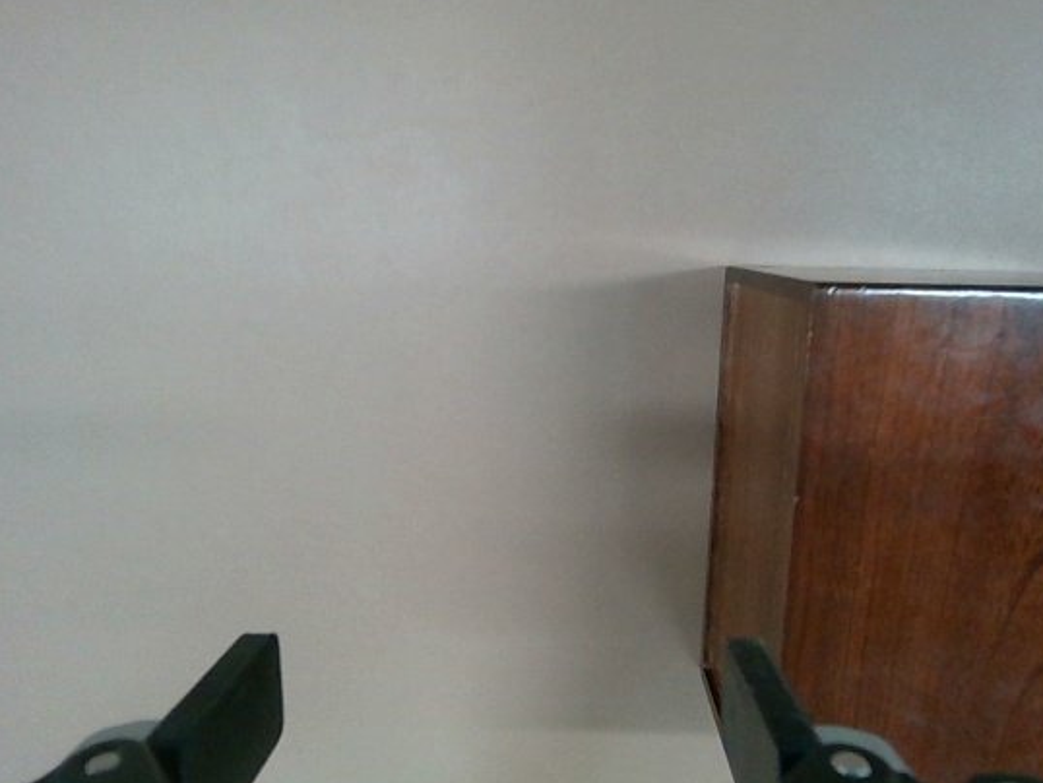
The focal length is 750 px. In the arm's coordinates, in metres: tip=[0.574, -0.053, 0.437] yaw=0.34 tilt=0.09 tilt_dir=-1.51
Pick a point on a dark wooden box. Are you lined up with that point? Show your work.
Dark wooden box: pixel (937, 520)
Going straight down, the gripper lands at: (549, 378)
Offset right in the picture ≈ 0.211 m
Offset up in the picture ≈ -0.048 m
Picture right, in the arm's axes = (cos(yaw), sin(yaw)) = (cos(0.34), sin(0.34)) = (0.943, 0.333)
Picture up, in the arm's axes = (-sin(yaw), cos(yaw)) = (-0.333, 0.943)
Move = offset right × picture right + offset up × picture up = 0.211 × (0.943, 0.333) + (-0.048) × (-0.333, 0.943) = (0.215, 0.025) m
Target = tip + move = (0.574, -0.053) + (0.215, 0.025) = (0.789, -0.028) m
Distance to move = √(0.215² + 0.025²) = 0.216 m
Lined up (within 0.02 m)? 0.216 ≥ 0.02, so no
